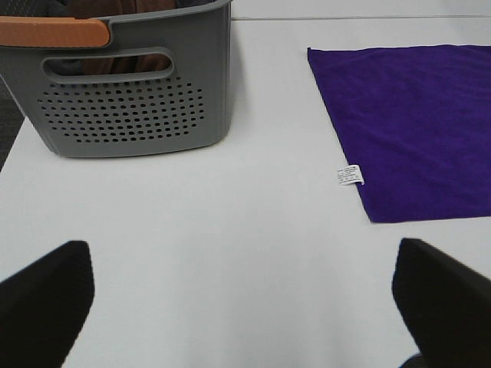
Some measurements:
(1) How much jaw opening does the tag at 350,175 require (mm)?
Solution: Roughly 27 millimetres.
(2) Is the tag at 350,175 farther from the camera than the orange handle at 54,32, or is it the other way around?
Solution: My answer is the tag.
